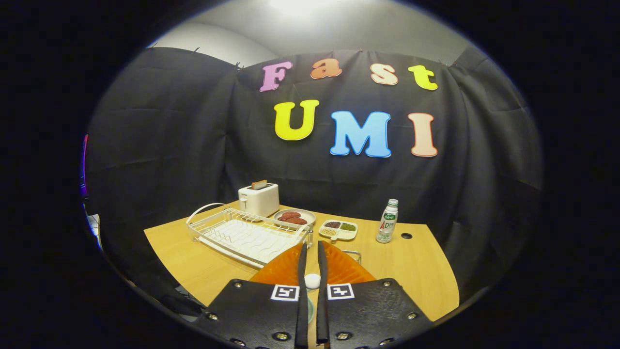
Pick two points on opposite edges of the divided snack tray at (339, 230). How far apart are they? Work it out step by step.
True span ≈ 15.9 cm
Opposite edges: (319, 228), (357, 232)
Span in pixels = √((357 − 319)² + (232 − 228)²) = 38 px
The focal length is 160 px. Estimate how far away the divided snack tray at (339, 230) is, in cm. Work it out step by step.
Depth = focal length × true span / span in pixels = 160 × 15.9 / 38 = 66.9 cm
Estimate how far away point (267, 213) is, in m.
0.76
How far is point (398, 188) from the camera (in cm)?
79.0
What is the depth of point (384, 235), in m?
0.52
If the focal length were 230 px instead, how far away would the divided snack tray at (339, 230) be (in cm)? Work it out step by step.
Depth = focal length × true span / span in pixels = 230 × 15.9 / 38 = 96.2 cm
